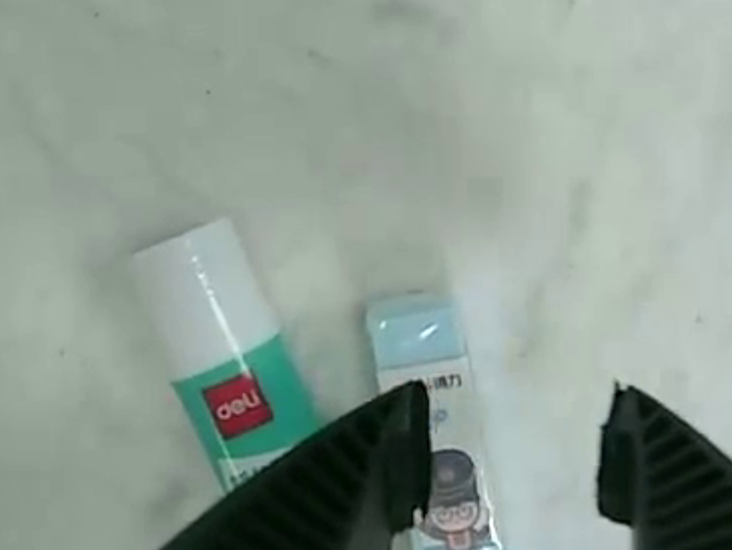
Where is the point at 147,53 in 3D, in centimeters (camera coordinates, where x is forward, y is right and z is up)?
(16.3, -3.7, 3.8)

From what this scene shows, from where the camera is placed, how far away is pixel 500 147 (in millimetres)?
161

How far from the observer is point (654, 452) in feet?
0.369

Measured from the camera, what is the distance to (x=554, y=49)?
158mm

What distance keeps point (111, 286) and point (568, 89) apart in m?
0.089

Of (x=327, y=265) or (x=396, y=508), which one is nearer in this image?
(x=396, y=508)

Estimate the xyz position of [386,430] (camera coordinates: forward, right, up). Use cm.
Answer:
(12.2, 0.3, -2.1)

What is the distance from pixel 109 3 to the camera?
0.162 meters

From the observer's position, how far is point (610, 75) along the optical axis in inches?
6.22

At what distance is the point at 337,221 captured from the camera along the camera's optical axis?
0.539 feet

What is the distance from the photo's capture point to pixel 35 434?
0.174 m

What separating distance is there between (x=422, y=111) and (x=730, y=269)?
0.210 feet

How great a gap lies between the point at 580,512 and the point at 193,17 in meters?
0.114

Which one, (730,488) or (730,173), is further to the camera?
(730,173)

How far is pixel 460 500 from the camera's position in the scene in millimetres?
161

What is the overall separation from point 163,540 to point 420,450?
0.070 meters

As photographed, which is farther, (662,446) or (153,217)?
(153,217)

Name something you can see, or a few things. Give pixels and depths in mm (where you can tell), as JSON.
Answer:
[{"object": "light-blue eraser", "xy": [444, 498]}, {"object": "green-and-white glue stick", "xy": [229, 364], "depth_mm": 158}]
